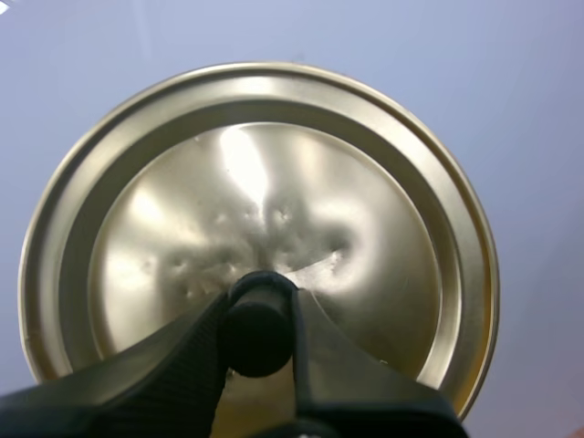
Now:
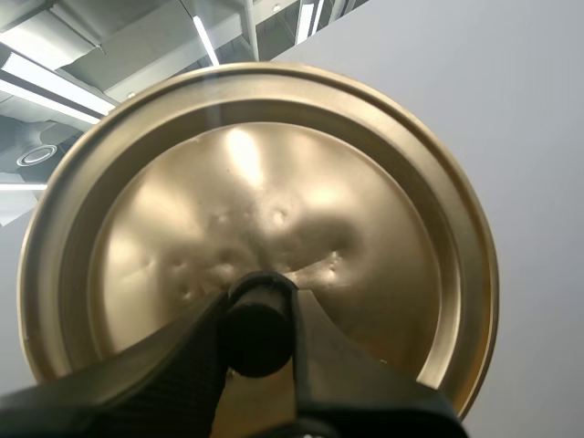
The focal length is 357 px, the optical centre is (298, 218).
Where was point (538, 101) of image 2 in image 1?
out of view
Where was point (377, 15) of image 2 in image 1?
out of view
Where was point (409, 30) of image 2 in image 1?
out of view
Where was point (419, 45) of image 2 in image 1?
out of view
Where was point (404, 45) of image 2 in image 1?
out of view
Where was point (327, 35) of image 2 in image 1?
out of view
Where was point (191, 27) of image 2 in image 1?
out of view
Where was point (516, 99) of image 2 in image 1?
out of view
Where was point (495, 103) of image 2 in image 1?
out of view
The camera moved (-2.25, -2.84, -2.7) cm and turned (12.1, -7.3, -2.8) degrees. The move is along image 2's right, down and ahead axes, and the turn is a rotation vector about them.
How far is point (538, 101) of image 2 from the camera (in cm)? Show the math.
Match in image 1: out of view, so can't triangulate
Depth by eye ≈ 35.5 cm
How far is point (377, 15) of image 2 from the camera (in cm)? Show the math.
Match in image 1: out of view, so can't triangulate
Depth by eye ≈ 37.1 cm
